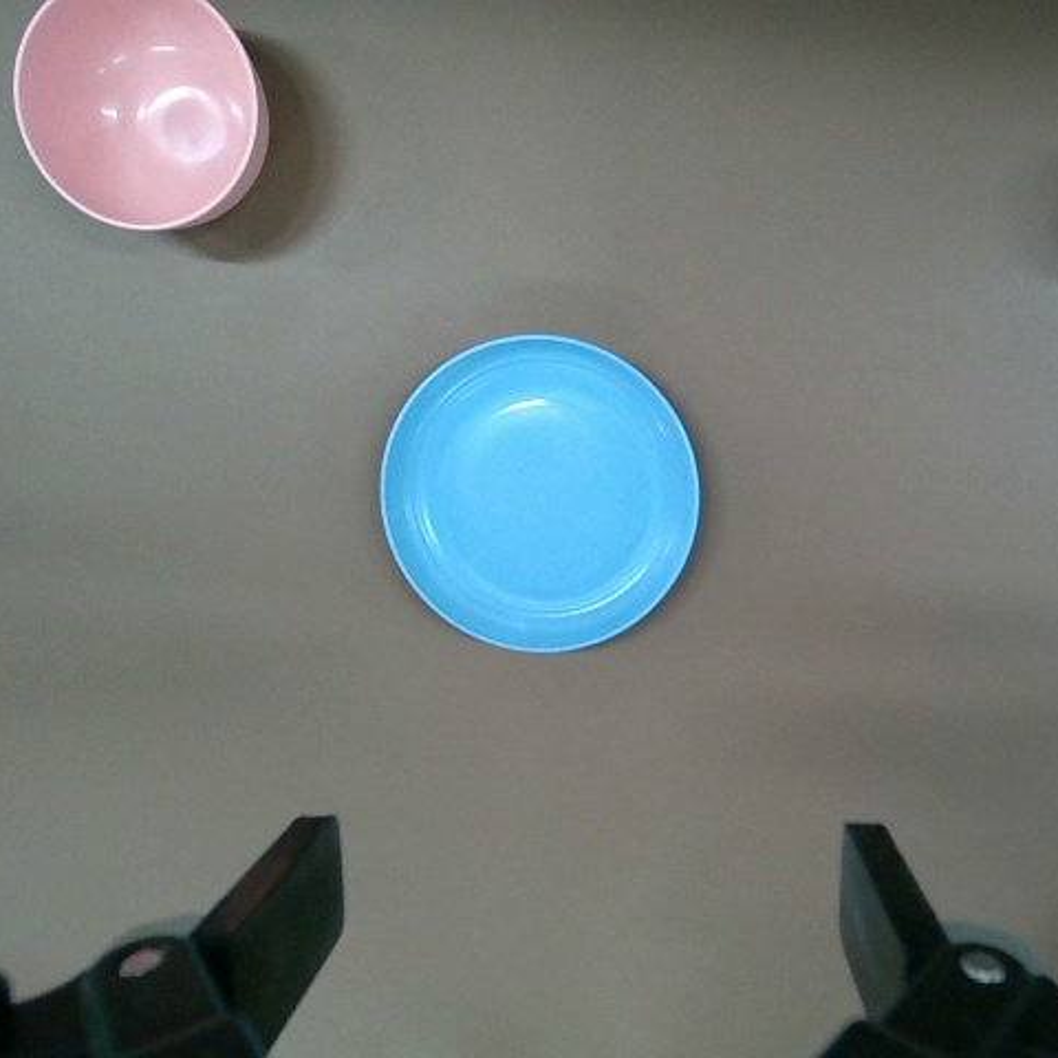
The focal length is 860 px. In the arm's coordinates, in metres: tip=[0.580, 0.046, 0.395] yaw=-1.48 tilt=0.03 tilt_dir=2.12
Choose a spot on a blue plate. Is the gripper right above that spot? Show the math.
Blue plate: pixel (541, 479)
Where the gripper would land: (648, 548)
Gap right in the image: about -0.068 m
Gap up in the image: about 0.044 m
Image right, in the arm's axes = (cos(yaw), sin(yaw)) = (cos(-1.48), sin(-1.48)) = (0.091, -0.996)
Image up, in the arm's axes = (-sin(yaw), cos(yaw)) = (0.996, 0.091)
Move = gap right * image right + gap up * image up = -0.068 * (0.091, -0.996) + 0.044 * (0.996, 0.091) = (0.038, 0.072) m
New position = tip + move = (0.580, 0.046) + (0.038, 0.072) = (0.618, 0.118) m
Length of the move = sqrt(0.038^2 + 0.072^2) = 0.081 m
Lined up (within 0.02 m)? 0.081 >= 0.02, so no
